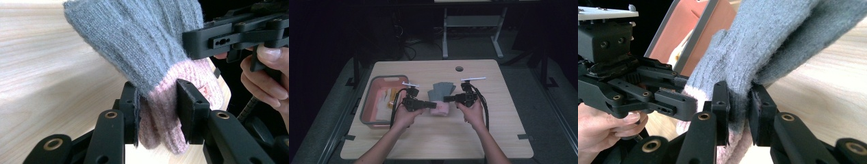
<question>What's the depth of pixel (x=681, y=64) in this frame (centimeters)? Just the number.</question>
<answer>26.3</answer>
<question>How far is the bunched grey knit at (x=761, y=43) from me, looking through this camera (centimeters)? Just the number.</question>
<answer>8.8</answer>
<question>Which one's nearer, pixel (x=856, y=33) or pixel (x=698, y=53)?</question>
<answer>pixel (x=856, y=33)</answer>
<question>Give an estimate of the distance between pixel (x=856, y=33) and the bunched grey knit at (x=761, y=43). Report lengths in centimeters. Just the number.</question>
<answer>17.1</answer>
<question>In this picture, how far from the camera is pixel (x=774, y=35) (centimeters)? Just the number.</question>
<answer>8.4</answer>
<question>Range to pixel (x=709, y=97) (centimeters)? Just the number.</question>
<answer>13.4</answer>
